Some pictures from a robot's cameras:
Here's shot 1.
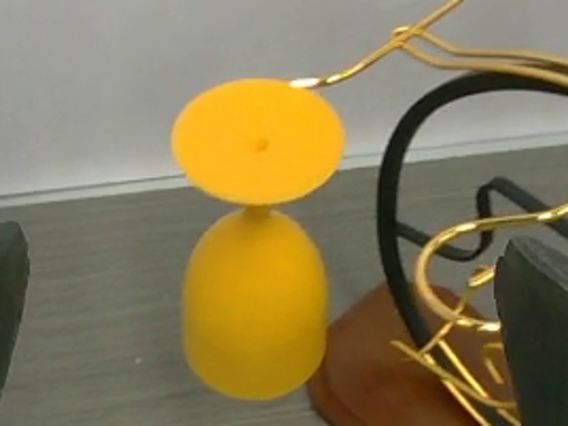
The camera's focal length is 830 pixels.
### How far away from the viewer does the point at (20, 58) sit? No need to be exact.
59cm

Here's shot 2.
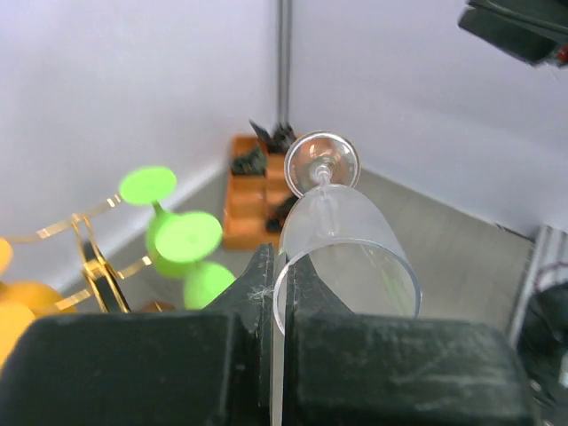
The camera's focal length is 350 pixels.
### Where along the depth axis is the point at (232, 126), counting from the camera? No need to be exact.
90cm

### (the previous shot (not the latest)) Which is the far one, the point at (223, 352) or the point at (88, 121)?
the point at (88, 121)

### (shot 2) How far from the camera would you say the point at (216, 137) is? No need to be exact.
87cm

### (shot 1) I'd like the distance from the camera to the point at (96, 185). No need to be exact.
68cm

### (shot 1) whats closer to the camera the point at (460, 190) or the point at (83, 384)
the point at (83, 384)

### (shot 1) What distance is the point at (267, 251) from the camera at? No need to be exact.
41cm

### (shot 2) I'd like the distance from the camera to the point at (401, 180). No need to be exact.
89cm

